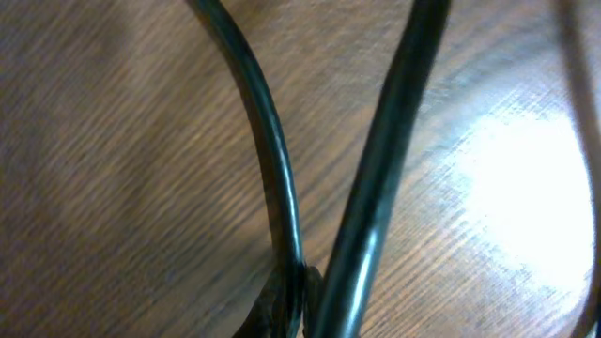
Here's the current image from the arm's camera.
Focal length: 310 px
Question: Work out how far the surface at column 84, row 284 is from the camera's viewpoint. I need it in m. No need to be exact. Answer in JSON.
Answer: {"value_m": 0.10}

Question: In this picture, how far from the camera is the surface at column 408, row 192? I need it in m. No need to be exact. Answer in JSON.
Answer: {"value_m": 0.10}

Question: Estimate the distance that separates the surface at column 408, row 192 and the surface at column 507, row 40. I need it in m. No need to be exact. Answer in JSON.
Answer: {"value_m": 0.05}

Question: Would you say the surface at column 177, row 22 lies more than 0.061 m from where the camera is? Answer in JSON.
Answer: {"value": true}

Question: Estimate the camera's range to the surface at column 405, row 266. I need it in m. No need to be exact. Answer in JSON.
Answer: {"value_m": 0.10}

